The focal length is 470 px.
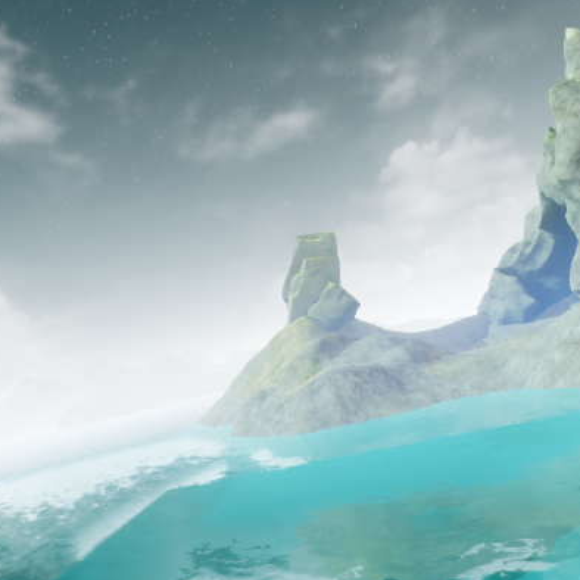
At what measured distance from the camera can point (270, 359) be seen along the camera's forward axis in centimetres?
6896

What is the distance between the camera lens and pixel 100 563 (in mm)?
35238

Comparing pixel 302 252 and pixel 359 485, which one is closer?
pixel 359 485

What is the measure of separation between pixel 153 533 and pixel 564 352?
3574 cm

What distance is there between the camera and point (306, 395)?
4296cm

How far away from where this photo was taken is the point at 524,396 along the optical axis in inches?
1484

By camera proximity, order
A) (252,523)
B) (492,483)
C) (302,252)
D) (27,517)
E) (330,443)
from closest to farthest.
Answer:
(492,483) → (252,523) → (330,443) → (27,517) → (302,252)

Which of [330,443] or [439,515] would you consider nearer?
[439,515]

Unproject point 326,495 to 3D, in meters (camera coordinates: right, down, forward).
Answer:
(2.37, 14.53, 32.54)

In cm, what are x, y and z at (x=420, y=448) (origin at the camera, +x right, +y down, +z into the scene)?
(880, 1119, 3347)

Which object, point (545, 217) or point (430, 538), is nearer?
point (430, 538)

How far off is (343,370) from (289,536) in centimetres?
1746

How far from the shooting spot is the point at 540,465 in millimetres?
27453

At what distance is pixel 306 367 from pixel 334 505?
19.3 m

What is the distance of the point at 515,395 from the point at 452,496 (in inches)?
480

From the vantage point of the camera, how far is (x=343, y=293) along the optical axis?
232 ft

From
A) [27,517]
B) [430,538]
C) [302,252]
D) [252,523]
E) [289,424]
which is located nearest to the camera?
[430,538]

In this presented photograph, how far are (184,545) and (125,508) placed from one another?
72.4ft

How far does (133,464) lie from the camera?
6657 centimetres

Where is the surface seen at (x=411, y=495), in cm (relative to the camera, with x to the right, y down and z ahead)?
(747, 1313, 3010)

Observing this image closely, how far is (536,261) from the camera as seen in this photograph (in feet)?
222

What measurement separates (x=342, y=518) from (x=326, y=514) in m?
1.32

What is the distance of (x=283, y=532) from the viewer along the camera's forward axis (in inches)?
1189
